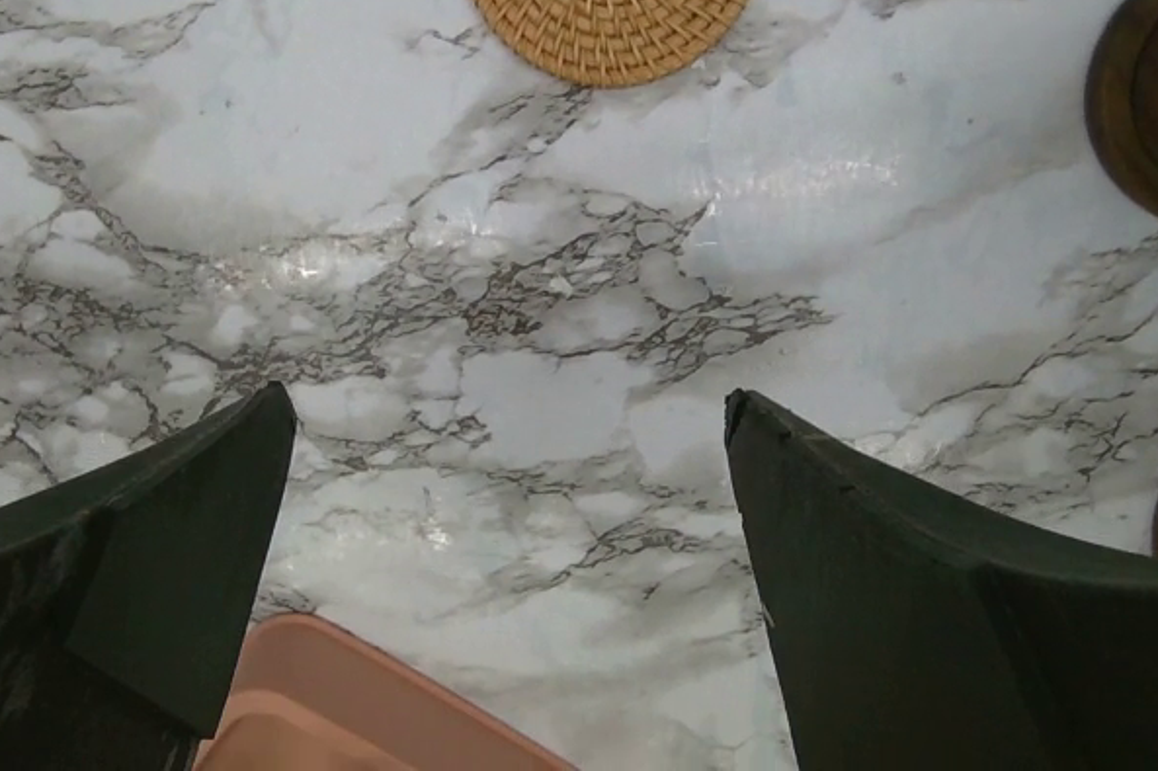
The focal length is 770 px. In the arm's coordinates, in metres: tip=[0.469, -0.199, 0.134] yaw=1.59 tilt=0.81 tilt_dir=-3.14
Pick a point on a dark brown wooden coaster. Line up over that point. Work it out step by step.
Dark brown wooden coaster: pixel (1123, 79)
Going straight down, the gripper lands at: (517, 346)
Error right in the image ≈ 0.195 m
Error up in the image ≈ 0.086 m
Image right, in the arm's axes = (cos(yaw), sin(yaw)) = (cos(1.59), sin(1.59)) = (-0.019, 1.000)
Image up, in the arm's axes = (-sin(yaw), cos(yaw)) = (-1.000, -0.019)
Move = error right × image right + error up × image up = 0.195 × (-0.019, 1.000) + 0.086 × (-1.000, -0.019) = (-0.090, 0.193) m
New position = tip + move = (0.469, -0.199) + (-0.090, 0.193) = (0.379, -0.006) m
Length of the move = √((-0.090)² + 0.193²) = 0.213 m
Already lined up (within 0.02 m)? 0.213 ≥ 0.02, so no
